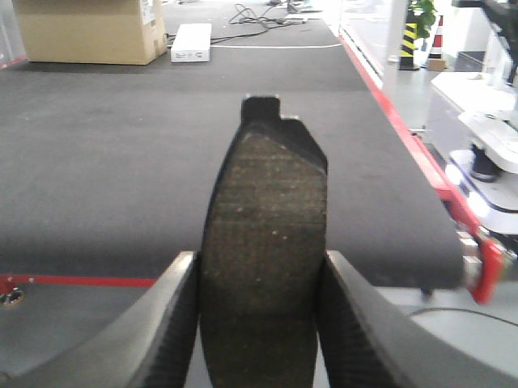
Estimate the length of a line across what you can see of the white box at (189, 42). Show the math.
True size ≈ 13.9 cm
Edge pixels: (173, 42), (210, 42)
Apparent size = 210 - 173 = 37 px
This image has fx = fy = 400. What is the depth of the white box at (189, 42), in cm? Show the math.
Distance = focal length × true size / apparent size = 400 × 13.9 / 37 = 150.3 cm
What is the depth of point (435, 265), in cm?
56.8
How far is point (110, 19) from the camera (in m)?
1.373
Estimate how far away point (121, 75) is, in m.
1.329
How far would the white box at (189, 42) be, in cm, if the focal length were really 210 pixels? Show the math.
Distance = focal length × true size / apparent size = 210 × 13.9 / 37 = 78.9 cm
